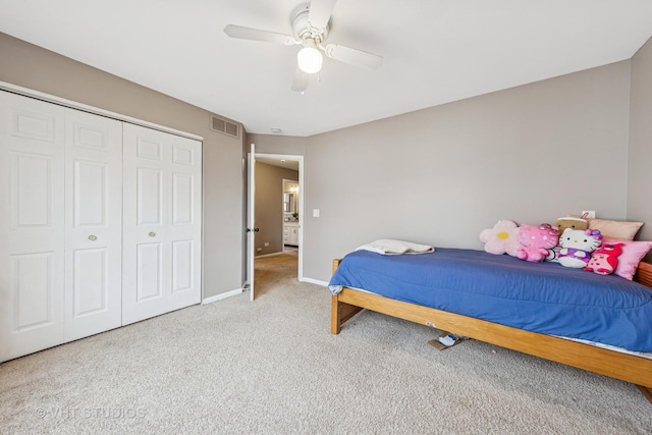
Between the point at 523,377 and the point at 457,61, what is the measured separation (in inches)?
93.6

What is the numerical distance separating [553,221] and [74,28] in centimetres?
401

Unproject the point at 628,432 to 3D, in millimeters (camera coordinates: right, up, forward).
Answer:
(1545, -1099, 1229)

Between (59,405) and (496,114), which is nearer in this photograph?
(59,405)

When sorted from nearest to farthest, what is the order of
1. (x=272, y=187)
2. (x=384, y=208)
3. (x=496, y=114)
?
(x=496, y=114) → (x=384, y=208) → (x=272, y=187)

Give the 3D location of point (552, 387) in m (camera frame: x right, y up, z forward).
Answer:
(1.46, -1.09, 1.54)

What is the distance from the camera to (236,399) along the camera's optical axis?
4.67 ft

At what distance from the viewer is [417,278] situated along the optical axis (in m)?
1.84

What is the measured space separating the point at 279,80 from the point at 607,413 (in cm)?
323

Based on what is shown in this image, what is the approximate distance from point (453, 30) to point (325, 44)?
0.87 meters

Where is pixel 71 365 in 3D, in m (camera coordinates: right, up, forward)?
(-1.82, -1.05, 1.72)

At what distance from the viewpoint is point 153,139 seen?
8.01 feet

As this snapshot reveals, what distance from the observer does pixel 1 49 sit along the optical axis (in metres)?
1.67

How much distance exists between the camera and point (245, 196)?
11.3 ft

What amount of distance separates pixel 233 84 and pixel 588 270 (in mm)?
3183

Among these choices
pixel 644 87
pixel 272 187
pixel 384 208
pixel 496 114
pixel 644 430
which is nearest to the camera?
pixel 644 430

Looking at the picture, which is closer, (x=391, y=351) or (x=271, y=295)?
(x=391, y=351)

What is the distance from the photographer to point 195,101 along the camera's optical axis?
2660 mm

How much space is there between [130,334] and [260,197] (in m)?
4.07

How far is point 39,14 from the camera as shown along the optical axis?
1.52 meters

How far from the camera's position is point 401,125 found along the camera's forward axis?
2.99 metres

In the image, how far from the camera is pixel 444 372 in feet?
5.55
